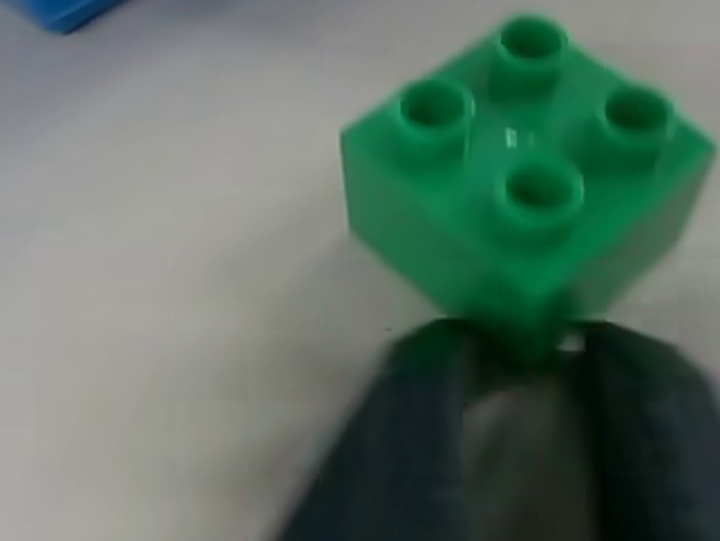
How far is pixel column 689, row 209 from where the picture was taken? 10.0 centimeters
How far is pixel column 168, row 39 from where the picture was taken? 14.1 centimeters
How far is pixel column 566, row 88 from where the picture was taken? 9.9 centimeters
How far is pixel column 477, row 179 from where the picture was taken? 9.4 centimeters
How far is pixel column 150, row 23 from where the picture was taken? 14.4 centimeters
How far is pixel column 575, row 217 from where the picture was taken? 8.7 centimeters
